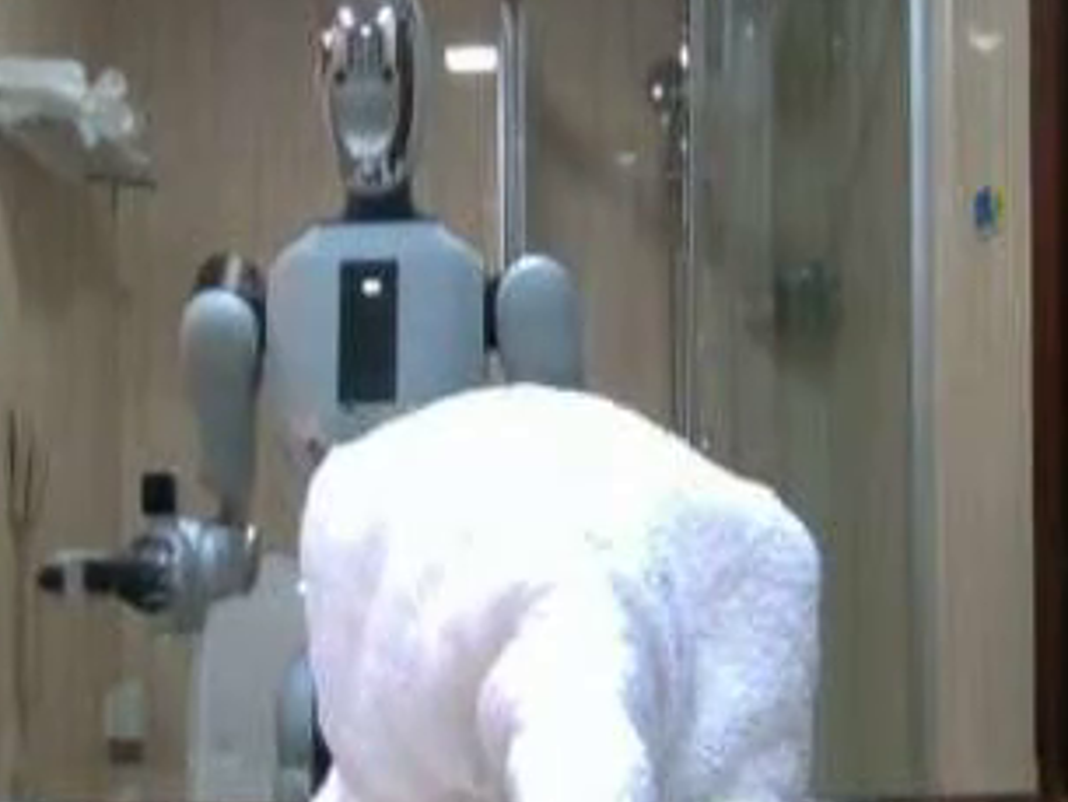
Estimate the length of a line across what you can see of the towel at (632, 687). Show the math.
Physical size ≈ 10.5 cm
Endpoints: (315, 676), (812, 694)
Size in the image = sqrt((812 - 315)^2 + (694 - 676)^2) = 497 px
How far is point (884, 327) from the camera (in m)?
2.367
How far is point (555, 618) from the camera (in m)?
0.207
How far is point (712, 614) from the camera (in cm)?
23.2
